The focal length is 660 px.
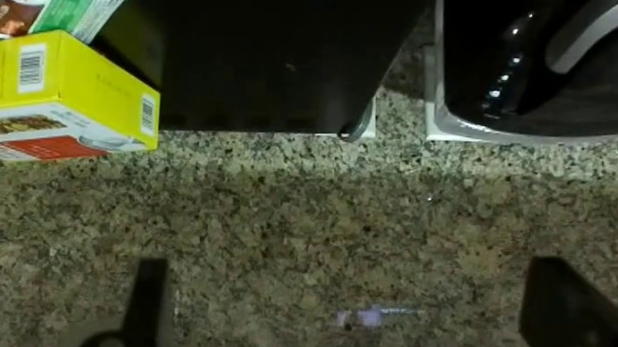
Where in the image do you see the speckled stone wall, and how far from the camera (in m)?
[313, 225], 0.765 m

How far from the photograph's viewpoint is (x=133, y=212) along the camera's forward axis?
0.75 meters

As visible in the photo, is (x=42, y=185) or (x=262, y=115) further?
(x=42, y=185)

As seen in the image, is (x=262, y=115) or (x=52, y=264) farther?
(x=52, y=264)

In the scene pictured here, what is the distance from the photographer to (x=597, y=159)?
823 millimetres

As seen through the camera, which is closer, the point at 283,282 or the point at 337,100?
the point at 337,100

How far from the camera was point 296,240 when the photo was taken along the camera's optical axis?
759 millimetres

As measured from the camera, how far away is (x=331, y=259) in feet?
2.49

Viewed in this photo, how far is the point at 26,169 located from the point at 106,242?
133mm

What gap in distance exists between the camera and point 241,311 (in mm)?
732

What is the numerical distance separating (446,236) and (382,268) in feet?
0.28

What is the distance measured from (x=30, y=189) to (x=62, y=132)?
0.867ft

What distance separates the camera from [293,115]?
0.66 metres

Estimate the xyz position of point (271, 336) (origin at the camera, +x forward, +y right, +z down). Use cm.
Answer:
(72.9, -4.2, 18.5)

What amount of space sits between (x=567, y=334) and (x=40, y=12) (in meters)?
0.39

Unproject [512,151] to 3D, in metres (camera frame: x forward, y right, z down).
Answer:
(0.811, 0.236, -0.025)

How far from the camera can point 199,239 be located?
747 millimetres

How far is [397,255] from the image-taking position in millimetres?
767
